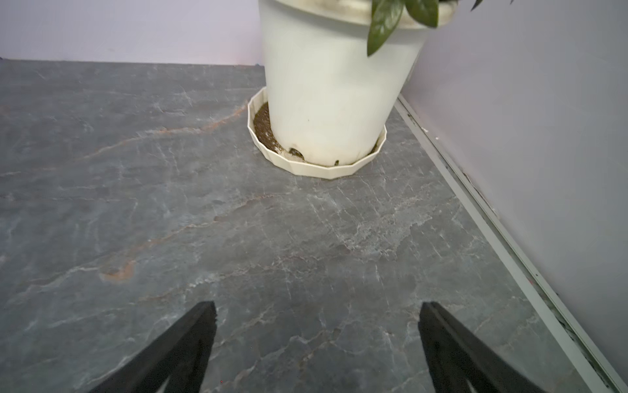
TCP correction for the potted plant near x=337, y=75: Right 1 cm, up 9 cm
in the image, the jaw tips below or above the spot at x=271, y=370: Above
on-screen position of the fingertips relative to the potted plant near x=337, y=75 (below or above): Below
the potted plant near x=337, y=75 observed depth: 16 cm
